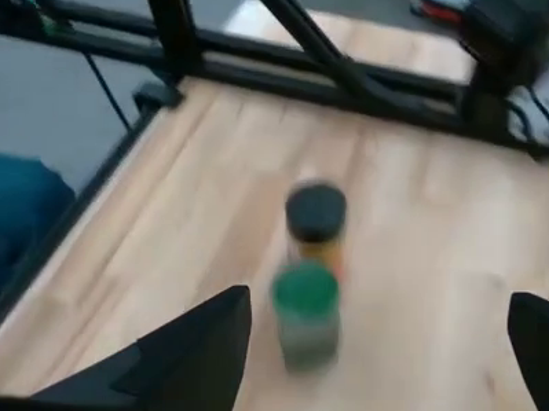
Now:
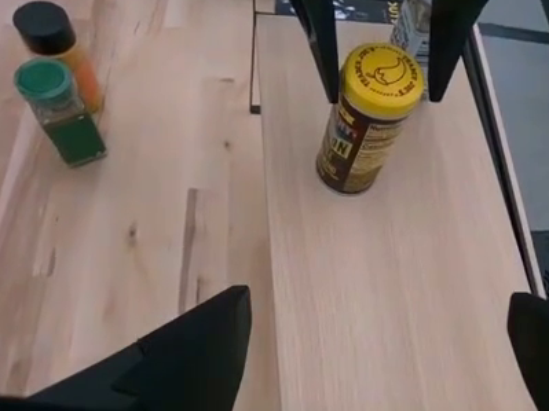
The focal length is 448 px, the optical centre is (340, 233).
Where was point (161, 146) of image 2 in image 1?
[403, 362]
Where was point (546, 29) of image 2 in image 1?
out of view
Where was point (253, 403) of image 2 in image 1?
out of view
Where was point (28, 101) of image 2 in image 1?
[279, 314]
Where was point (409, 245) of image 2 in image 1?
out of view
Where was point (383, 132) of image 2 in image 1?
out of view
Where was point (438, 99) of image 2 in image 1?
out of view
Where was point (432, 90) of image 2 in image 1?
out of view
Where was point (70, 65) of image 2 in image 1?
[329, 255]
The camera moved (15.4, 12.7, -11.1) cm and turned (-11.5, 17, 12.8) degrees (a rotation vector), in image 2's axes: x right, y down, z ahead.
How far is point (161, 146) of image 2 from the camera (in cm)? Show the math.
Match in image 1: (403, 362)
Lens distortion: small
Without the rotation = (403, 362) rotated by (11.5, -17, -12.8) degrees = (286, 267)
Shift in x = 286 - 161 = 125 px
Pixels from centre = 286 - 340 = -54 px
Depth = (focal length · move right - pixels from centre · move ahead) / shift = (448 · 15.4 - (-54) · (-11.1)) / 125 = (6899.2 - 599.4) / 125 = 6299.8 / 125 = 50.4 cm
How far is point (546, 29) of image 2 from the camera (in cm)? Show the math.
Match in image 1: out of view, so can't triangulate
Depth ≈ 187.8 cm
